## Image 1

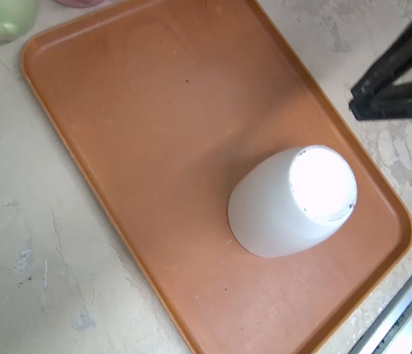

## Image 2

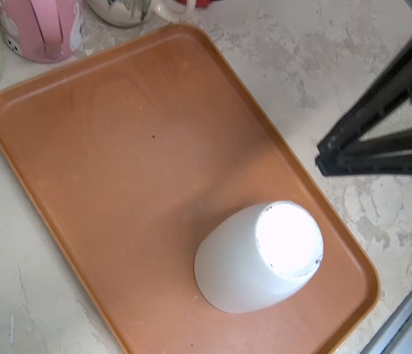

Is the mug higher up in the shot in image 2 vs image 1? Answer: no
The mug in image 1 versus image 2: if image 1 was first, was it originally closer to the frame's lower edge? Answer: no
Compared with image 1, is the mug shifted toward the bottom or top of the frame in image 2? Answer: bottom
